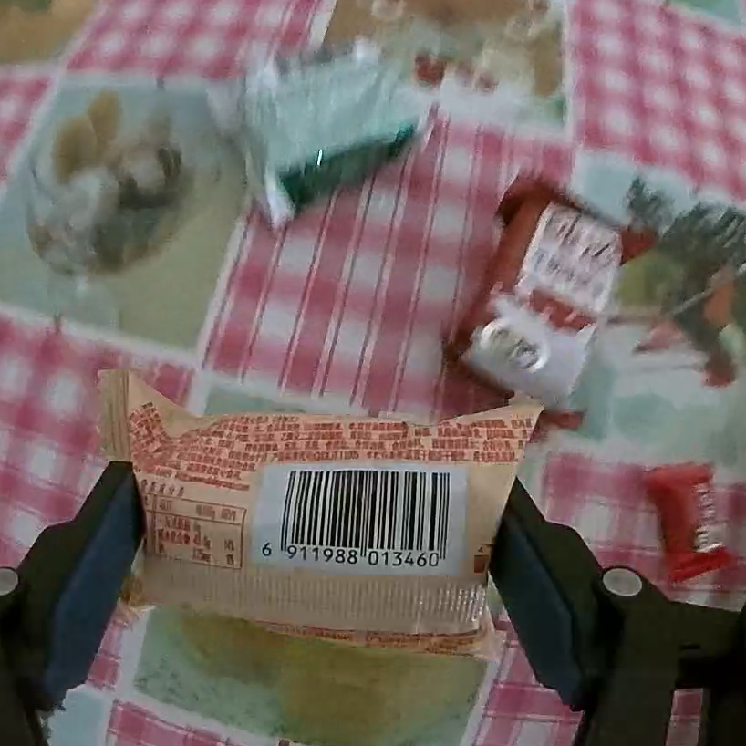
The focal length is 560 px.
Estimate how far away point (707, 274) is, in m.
0.188
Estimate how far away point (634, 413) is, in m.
0.175
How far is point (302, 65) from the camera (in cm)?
19.9
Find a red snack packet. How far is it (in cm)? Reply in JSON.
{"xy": [694, 528], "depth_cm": 15.6}
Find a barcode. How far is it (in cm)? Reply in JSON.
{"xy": [334, 507], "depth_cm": 9.9}
